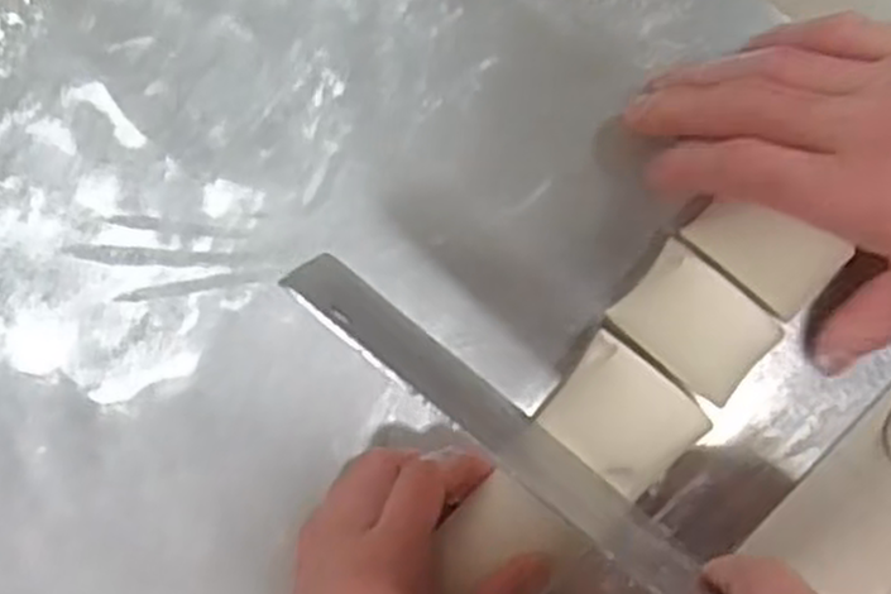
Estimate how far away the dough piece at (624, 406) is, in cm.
39.0
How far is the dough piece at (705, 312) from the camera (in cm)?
39.0
